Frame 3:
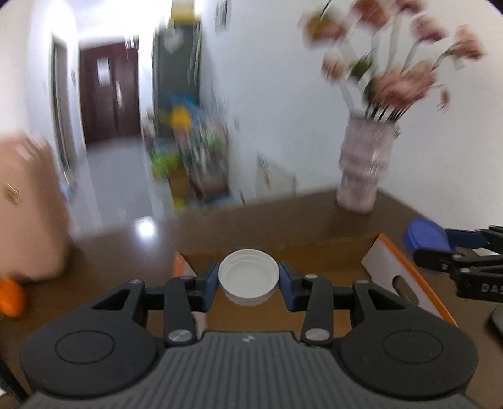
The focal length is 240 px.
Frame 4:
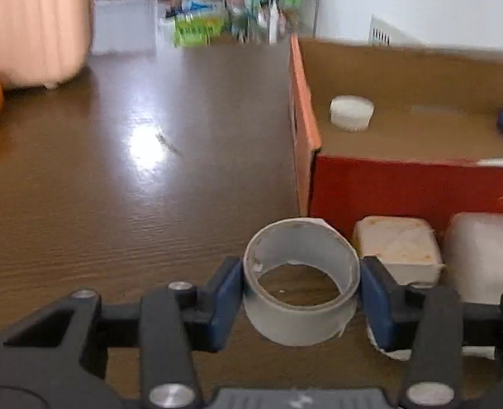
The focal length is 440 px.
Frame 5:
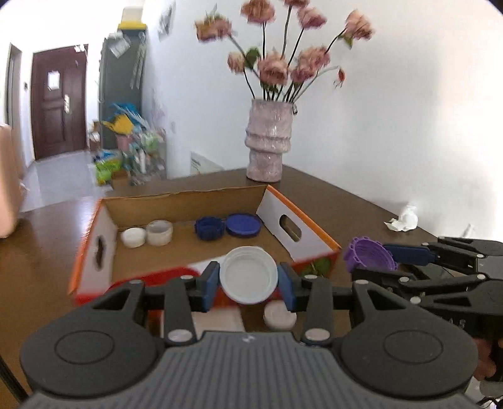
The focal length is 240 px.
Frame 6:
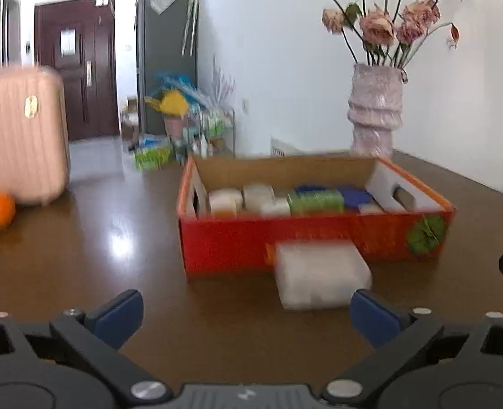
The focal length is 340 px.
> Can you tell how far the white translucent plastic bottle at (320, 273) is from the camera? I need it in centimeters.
29.9
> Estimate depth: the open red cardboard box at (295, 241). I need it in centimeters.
34.5
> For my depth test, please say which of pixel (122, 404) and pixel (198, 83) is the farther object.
pixel (198, 83)
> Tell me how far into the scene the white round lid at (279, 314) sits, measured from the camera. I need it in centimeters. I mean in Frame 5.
26.6
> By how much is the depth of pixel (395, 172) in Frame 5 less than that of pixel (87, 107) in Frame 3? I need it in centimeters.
272.3
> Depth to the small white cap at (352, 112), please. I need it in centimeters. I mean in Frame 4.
40.2
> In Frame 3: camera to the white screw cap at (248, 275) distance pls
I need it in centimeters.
13.2
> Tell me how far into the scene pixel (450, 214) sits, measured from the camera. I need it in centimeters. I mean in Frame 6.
36.1
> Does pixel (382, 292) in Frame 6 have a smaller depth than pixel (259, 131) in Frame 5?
Yes.
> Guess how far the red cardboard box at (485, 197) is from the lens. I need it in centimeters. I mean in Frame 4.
24.4
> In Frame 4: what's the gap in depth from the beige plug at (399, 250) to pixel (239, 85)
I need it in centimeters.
25.3
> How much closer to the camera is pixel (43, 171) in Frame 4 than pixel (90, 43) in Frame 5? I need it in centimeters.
236.5
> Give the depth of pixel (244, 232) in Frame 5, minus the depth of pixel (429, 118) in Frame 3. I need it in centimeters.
-7.7
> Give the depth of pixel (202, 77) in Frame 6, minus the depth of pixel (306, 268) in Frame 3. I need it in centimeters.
252.4
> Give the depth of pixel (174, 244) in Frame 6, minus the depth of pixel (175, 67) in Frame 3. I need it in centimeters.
-192.6
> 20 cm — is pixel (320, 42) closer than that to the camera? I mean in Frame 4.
No.
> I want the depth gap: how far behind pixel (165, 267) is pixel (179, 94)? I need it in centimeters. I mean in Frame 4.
19.7
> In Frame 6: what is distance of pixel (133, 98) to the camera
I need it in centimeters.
416.7
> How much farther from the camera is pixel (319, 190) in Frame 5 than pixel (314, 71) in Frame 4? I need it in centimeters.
25.2
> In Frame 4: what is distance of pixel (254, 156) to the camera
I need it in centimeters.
36.6
